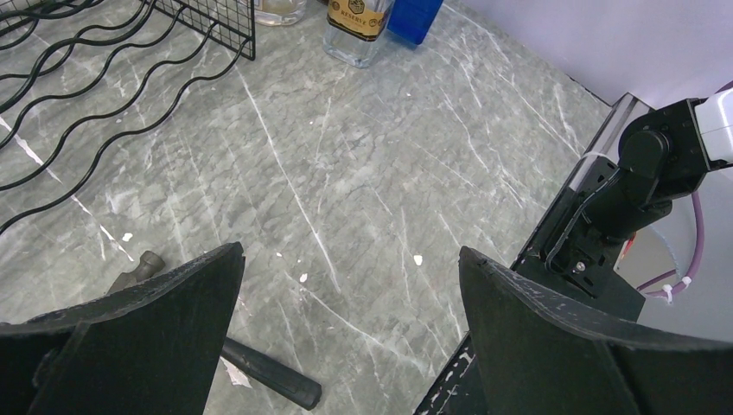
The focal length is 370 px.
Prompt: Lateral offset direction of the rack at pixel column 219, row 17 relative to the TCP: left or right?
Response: Looks like left.

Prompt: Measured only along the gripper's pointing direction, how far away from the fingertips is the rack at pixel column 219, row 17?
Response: It's 379 millimeters.

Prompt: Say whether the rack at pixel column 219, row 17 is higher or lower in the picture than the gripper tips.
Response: The rack at pixel column 219, row 17 is higher in the picture.

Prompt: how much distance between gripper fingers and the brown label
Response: Something like 344 millimeters.

